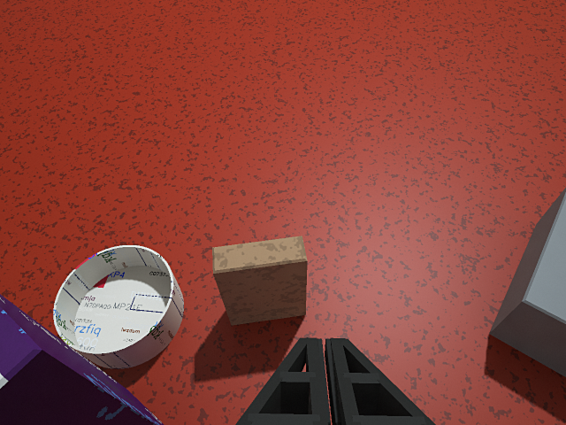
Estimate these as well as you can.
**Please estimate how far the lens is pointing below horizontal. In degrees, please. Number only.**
52

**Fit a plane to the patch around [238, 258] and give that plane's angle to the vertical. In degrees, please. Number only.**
90

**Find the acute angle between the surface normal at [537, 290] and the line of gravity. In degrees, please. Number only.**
0

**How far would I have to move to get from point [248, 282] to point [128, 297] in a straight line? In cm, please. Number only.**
7.3

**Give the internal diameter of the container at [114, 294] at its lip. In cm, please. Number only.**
5.0

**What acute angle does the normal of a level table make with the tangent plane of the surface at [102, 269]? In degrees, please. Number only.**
1

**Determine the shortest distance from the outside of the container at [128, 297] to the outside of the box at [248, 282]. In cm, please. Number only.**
2.2

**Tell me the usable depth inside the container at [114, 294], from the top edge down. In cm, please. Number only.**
1.7

